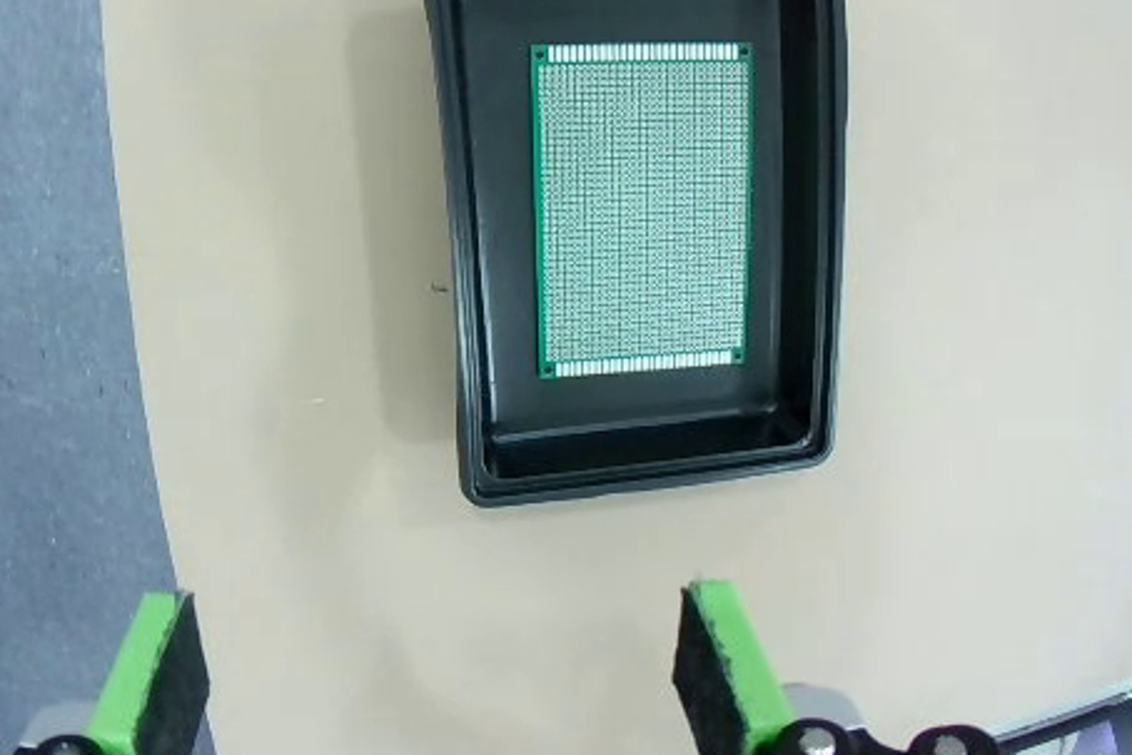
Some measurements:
Operator: The laid BCB — real length in centimetres? A rough figure will do.
Robot: About 12 cm
